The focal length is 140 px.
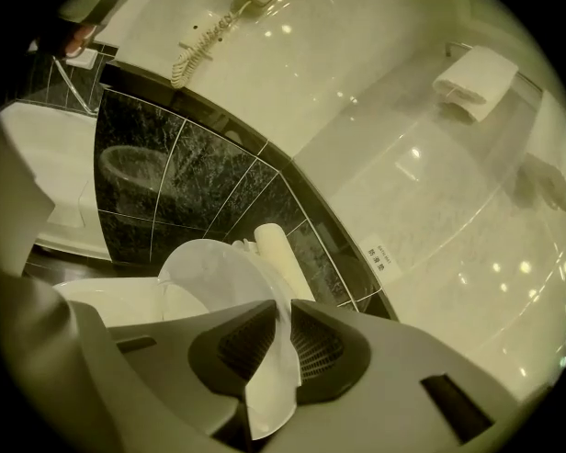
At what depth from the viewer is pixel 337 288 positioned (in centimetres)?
29.0

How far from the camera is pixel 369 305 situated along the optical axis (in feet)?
0.766

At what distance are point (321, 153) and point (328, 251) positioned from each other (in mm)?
287

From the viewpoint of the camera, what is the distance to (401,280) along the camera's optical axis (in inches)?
8.14

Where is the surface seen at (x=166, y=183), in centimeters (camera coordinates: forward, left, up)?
(35.0, 36.4, 13.6)

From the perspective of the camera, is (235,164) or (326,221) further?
(235,164)

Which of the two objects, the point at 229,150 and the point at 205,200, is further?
the point at 205,200

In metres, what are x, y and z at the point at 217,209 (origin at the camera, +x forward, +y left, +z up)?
(0.529, 0.266, 0.067)

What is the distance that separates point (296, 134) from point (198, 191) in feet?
1.228

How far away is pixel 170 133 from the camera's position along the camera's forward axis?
0.830 ft

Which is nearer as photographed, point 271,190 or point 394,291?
point 394,291

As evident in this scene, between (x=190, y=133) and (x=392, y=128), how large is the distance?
0.509 meters

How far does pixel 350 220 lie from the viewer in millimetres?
300

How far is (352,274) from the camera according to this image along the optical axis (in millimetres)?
275

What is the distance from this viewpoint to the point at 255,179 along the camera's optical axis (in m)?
0.486

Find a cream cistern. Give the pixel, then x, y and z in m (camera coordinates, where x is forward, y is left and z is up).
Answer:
[279,254], at (0.333, 0.008, -0.067)

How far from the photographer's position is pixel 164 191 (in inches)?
14.44

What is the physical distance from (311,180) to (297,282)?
0.931 ft

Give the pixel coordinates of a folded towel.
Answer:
[471,79]

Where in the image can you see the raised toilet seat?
(214,274)
